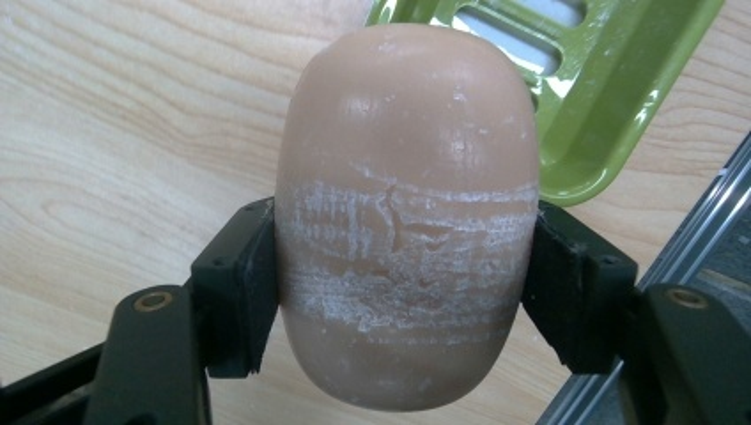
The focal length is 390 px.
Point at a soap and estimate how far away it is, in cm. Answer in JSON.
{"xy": [404, 215], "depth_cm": 7.0}
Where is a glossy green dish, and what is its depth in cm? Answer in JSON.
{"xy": [617, 50], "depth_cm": 13.7}
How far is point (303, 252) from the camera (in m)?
0.077
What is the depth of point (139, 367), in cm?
5.3
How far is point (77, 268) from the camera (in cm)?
17.3
